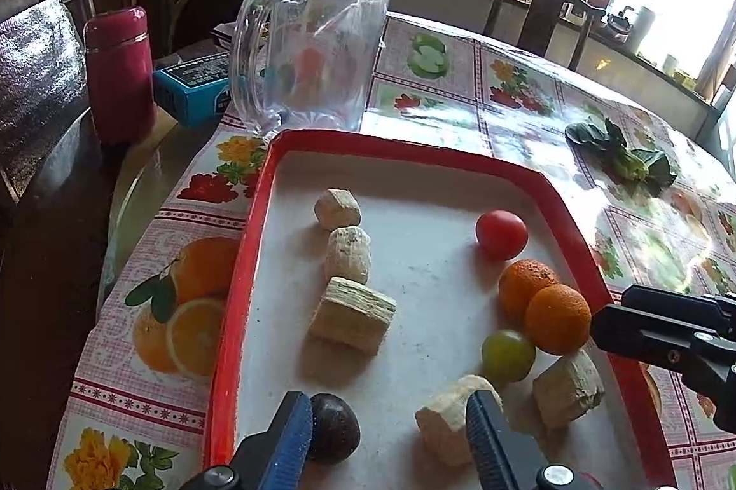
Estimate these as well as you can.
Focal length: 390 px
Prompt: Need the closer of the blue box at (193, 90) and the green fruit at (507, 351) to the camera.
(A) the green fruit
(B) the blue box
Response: A

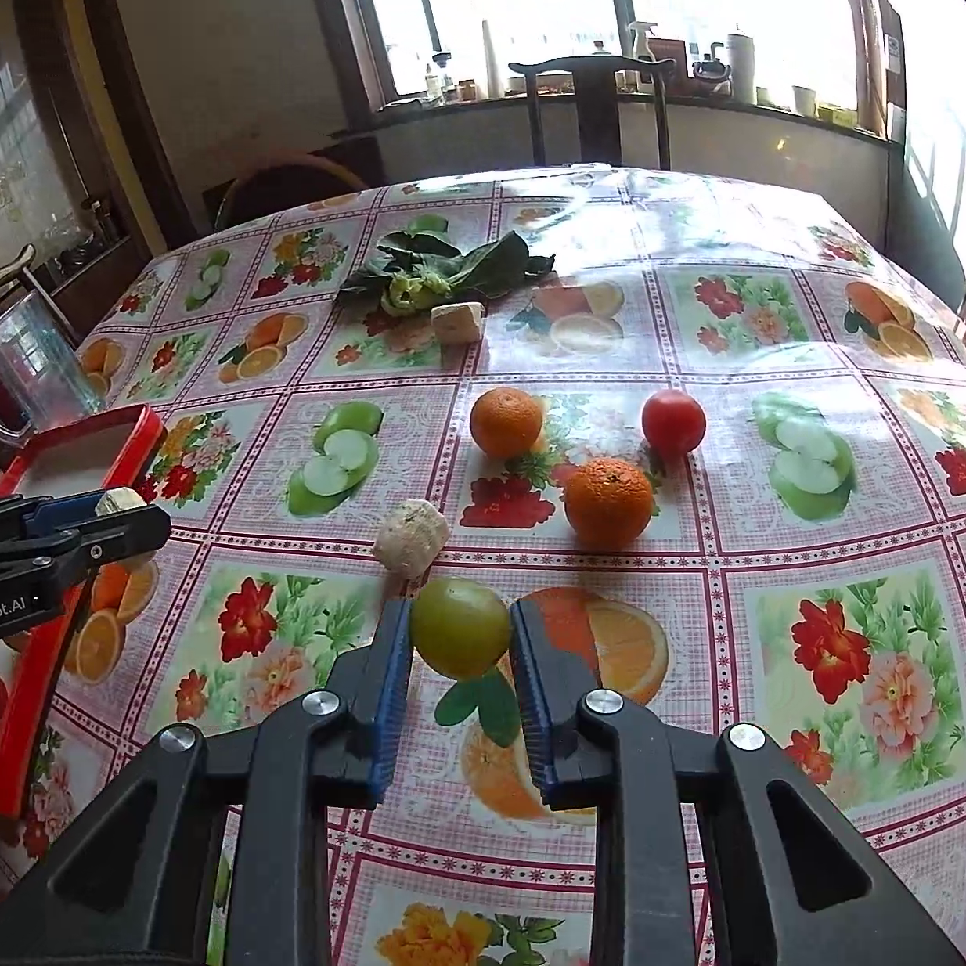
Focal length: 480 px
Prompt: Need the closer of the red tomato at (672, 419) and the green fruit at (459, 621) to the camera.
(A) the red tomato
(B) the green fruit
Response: B

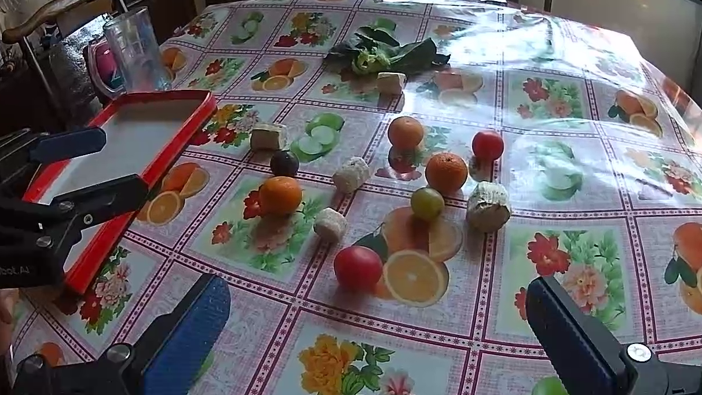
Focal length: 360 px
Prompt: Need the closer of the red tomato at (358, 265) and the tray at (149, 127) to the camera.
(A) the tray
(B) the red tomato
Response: B

